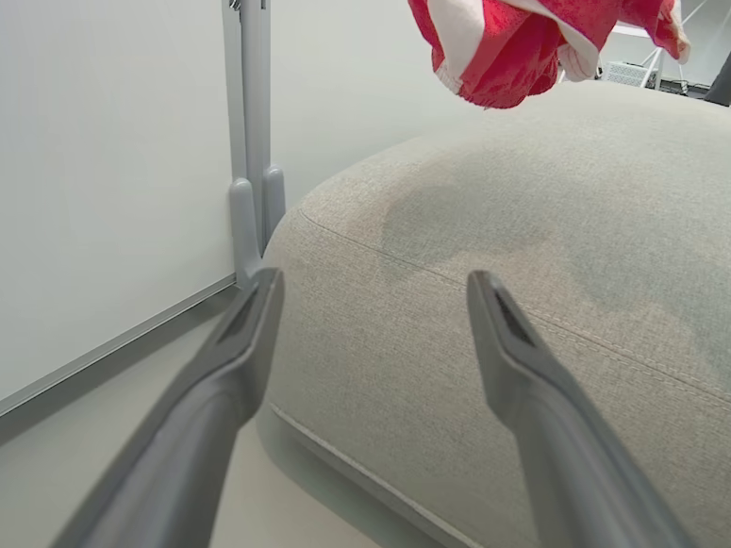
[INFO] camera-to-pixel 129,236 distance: 571mm
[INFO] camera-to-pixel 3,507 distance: 475mm
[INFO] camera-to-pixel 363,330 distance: 372mm
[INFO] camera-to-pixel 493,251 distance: 353mm
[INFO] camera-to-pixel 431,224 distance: 380mm
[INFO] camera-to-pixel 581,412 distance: 73mm
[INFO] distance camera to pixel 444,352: 338mm
